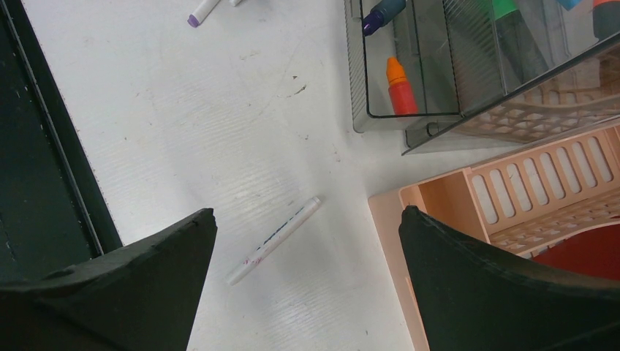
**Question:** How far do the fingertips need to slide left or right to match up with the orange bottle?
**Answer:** right 3.3 in

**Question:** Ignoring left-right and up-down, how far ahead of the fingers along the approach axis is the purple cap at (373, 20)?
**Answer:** 8.7 in

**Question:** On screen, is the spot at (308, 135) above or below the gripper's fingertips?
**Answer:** above

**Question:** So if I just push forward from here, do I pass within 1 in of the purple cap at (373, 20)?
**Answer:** no

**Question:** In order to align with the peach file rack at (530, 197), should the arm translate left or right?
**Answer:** right

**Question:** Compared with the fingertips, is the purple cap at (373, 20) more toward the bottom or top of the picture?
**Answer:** top

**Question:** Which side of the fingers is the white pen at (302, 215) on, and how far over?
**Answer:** left 0.3 in

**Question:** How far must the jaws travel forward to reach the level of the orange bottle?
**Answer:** 6.4 in

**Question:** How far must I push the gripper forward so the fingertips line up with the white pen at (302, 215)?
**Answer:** 3.9 in

